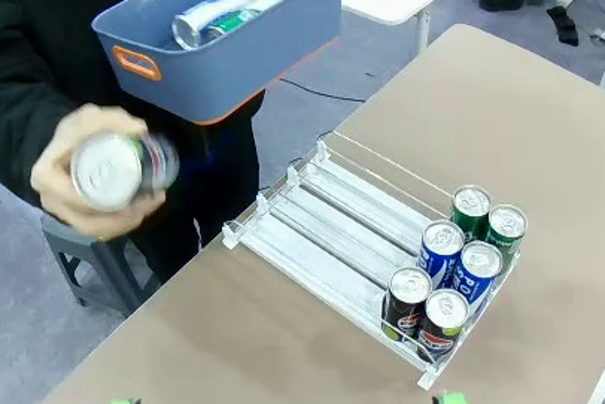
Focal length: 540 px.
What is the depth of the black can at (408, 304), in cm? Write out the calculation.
True size ≈ 4.7 cm
Endpoints: (385, 297), (422, 309)
Size in pixels = √((422 - 385)² + (309 - 297)²) = 39 px
Distance = focal length · true size / size in pixels = 540 · 4.7 / 39 = 65.1 cm
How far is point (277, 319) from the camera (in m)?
0.746
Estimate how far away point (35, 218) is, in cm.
202.0
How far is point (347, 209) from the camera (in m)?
0.838
